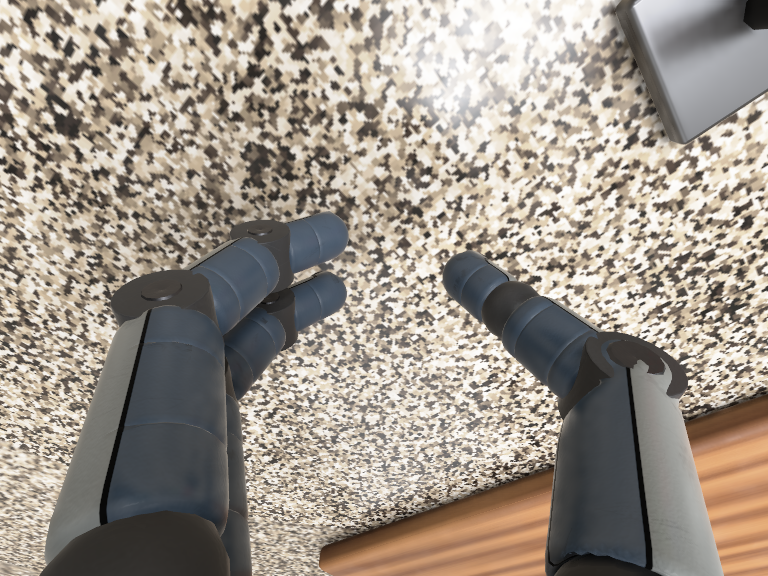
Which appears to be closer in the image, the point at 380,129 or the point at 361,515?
the point at 380,129

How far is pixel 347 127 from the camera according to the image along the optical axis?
6.84 inches

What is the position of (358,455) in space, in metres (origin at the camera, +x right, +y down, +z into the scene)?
(-0.023, 0.152, 0.325)

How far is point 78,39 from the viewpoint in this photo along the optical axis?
156 mm

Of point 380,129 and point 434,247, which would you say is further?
point 434,247

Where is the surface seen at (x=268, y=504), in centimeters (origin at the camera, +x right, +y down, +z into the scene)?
(-12.1, 22.7, 37.6)

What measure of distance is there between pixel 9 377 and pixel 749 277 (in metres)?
0.517

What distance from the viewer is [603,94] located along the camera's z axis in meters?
0.164

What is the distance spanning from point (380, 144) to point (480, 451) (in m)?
0.273

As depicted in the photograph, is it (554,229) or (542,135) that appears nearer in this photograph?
(542,135)

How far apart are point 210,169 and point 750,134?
267mm

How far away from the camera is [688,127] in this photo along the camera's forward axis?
0.527ft

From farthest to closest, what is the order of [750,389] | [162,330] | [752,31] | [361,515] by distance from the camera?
1. [361,515]
2. [750,389]
3. [752,31]
4. [162,330]

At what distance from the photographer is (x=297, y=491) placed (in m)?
0.361

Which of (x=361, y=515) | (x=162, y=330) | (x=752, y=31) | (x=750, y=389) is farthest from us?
(x=361, y=515)

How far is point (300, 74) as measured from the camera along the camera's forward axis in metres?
0.162

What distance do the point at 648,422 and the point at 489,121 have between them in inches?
5.89

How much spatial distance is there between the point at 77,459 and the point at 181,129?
175 mm

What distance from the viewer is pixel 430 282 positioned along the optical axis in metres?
0.222

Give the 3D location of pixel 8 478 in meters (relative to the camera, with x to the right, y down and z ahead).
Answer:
(-0.372, 0.189, 0.355)

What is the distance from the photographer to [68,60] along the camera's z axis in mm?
160

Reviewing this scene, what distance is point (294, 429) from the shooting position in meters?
0.305

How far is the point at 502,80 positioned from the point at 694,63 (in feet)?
0.248
